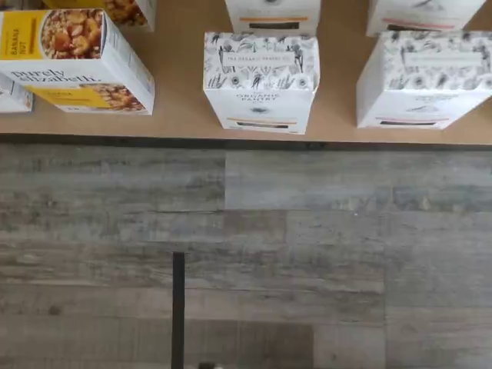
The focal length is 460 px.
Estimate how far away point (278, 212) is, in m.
0.728
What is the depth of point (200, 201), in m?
0.738
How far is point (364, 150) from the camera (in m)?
0.733
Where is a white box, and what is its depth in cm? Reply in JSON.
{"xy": [260, 80], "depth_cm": 49.0}
